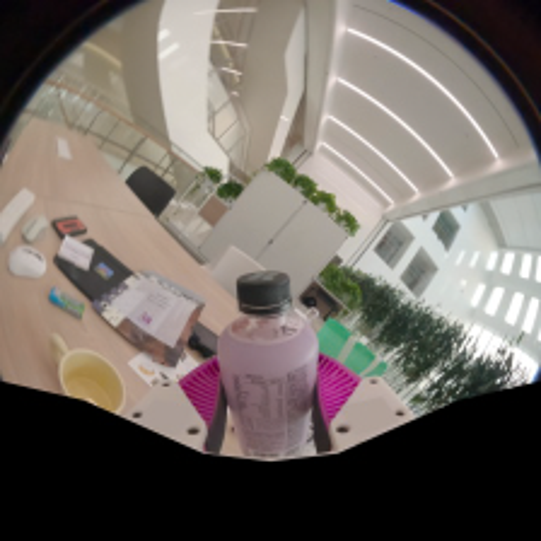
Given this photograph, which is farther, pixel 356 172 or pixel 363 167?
pixel 356 172

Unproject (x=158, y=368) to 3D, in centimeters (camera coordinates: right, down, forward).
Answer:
(-21.6, 18.9, 32.6)

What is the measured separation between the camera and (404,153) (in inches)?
174.91

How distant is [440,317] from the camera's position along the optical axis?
2267mm

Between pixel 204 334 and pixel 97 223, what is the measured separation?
51.0 cm

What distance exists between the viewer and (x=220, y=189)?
119.82 inches

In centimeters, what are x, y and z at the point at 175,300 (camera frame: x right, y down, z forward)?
(-24.7, 8.0, 49.6)

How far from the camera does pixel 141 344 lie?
331 mm

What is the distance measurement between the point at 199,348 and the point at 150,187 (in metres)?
1.37

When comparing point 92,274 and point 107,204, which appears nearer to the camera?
point 92,274

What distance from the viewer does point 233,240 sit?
2898 millimetres

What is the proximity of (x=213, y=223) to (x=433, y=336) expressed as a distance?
3671 millimetres

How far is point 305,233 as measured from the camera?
280.8cm

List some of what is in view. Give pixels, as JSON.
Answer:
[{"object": "table", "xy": [61, 206]}]

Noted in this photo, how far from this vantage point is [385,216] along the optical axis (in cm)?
701.8

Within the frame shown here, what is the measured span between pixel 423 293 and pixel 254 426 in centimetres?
707.7

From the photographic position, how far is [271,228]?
2.85 m

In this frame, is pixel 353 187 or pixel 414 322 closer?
pixel 414 322
